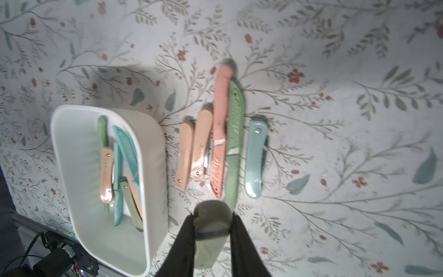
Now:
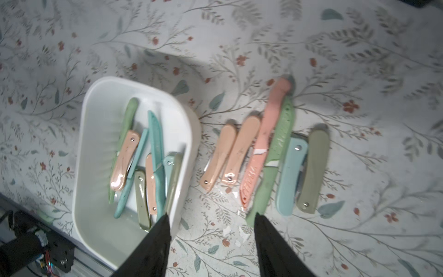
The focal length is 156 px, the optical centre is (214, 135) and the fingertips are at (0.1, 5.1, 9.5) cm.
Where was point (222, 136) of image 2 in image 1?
[182, 134]
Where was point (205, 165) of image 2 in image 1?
[176, 164]
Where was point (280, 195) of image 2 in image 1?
[248, 180]
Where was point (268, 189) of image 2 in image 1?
[234, 177]
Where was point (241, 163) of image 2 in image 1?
[204, 156]
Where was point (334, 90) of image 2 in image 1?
[275, 62]
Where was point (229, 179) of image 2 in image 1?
[197, 173]
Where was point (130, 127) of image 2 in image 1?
[105, 143]
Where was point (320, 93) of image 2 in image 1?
[262, 70]
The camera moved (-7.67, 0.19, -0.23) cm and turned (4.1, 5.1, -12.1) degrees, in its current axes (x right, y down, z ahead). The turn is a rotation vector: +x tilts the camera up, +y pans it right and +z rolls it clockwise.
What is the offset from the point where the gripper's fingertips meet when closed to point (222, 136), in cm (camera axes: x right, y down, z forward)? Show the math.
Same point in image 1: (182, 134)
Lens distortion: small
With the camera's turn undone = (182, 134) rotated by (-4.1, -5.1, 12.1) degrees = (167, 137)
Disparity in x = 167 - 222 = -55 px
Pixels from centre = 167 - 214 = -47 px
Depth = (focal length · move right - pixels from centre · move ahead) / disparity = (156 · (-7.67) - (-47) · (-0.23)) / (-55) = (-1196.52 - 10.81) / (-55) = -1207.33 / (-55) = 22.0 cm
Right of the camera = (x - centre x) · depth / focal length = (222 - 214) · 22.0 / 156 = 1.1 cm
Down from the camera = (y - centre y) · depth / focal length = (136 - 135) · 22.0 / 156 = 0.1 cm
Offset = (right, down, depth) - fingertips = (1.1, 0.1, 22.0) - (0.1, 5.1, 9.5) = (1.0, -5.0, 12.5) cm
Between the fingers? no
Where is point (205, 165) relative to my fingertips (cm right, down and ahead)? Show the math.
Same point in image 1: (176, 164)
Lens distortion: small
With the camera's turn undone = (176, 164) rotated by (-4.1, -5.1, 12.1) degrees = (154, 166)
Disparity in x = 154 - 205 = -51 px
Pixels from centre = 154 - 214 = -60 px
Depth = (focal length · move right - pixels from centre · move ahead) / disparity = (156 · (-7.67) - (-60) · (-0.23)) / (-51) = (-1196.52 - 13.8) / (-51) = -1210.32 / (-51) = 23.7 cm
Right of the camera ≈ -1.5 cm
Down from the camera ≈ 4.1 cm
Offset = (right, down, depth) - fingertips = (-1.5, 4.1, 23.7) - (0.1, 5.1, 9.5) = (-1.6, -1.0, 14.2) cm
Between the fingers? no
